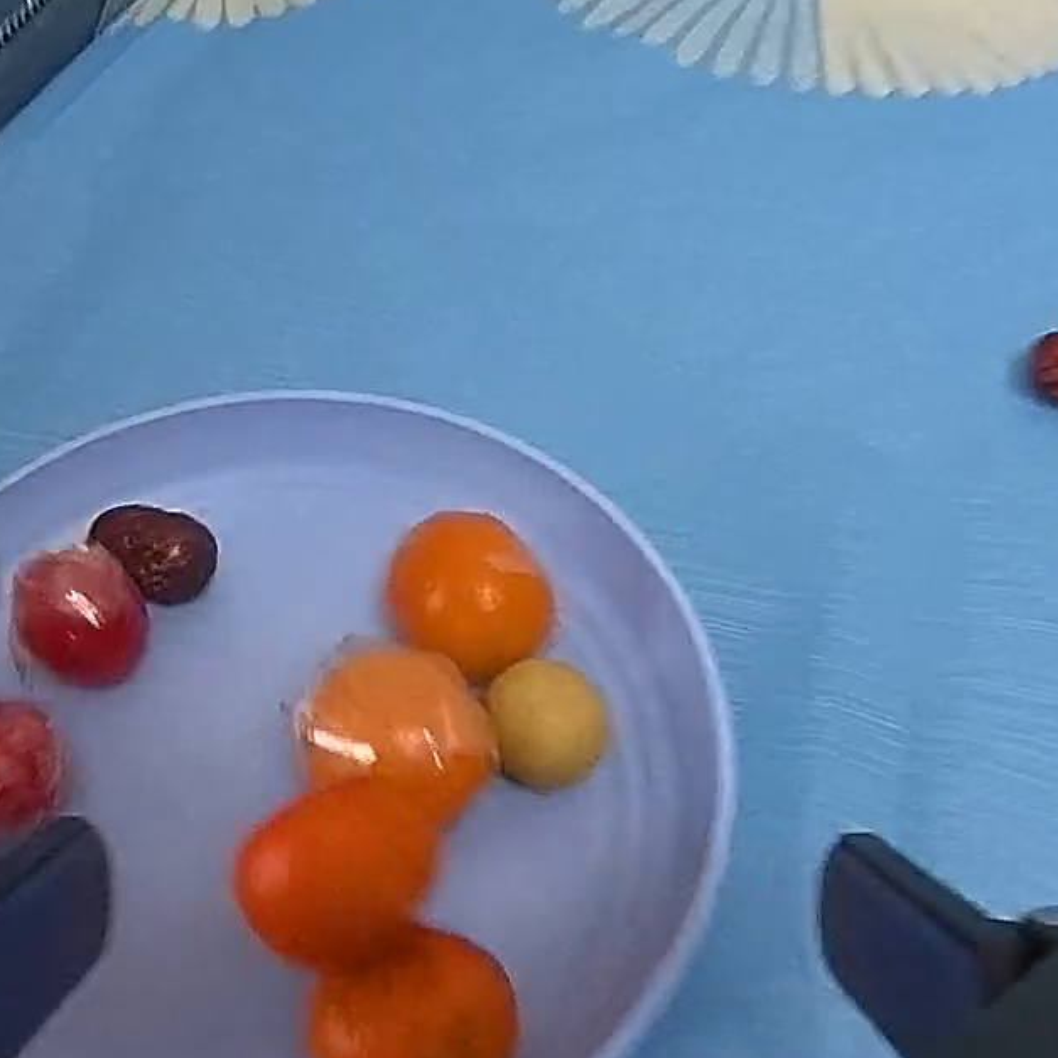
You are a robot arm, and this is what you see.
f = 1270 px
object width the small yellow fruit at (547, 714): 2 centimetres
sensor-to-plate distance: 23 centimetres
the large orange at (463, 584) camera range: 27 centimetres
